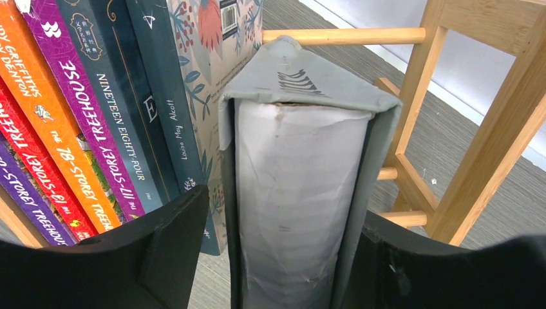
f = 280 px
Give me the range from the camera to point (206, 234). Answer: ~22.3 cm.
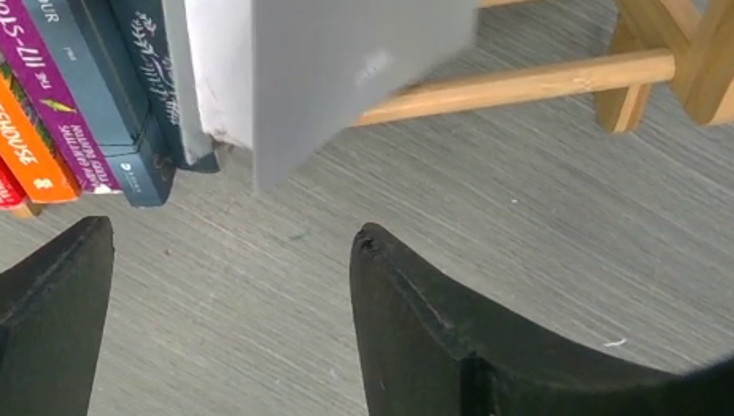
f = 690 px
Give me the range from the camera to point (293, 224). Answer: ~41.4 cm.
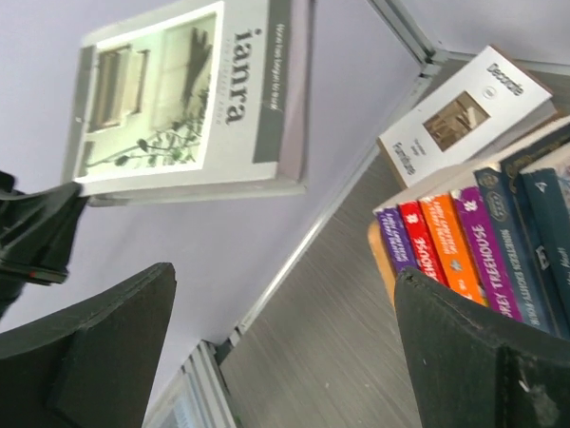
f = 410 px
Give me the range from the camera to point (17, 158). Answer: ~58.6 cm.
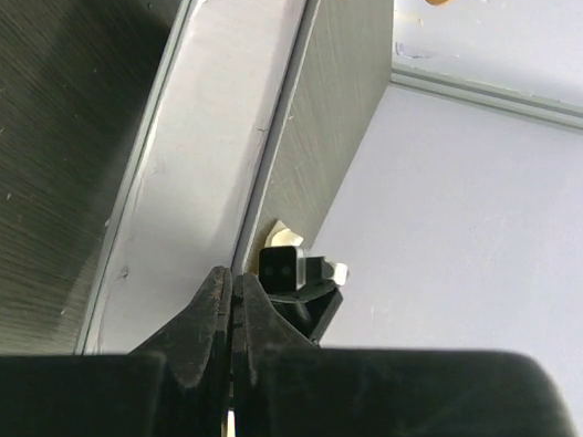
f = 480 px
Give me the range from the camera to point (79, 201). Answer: ~26.2 cm.
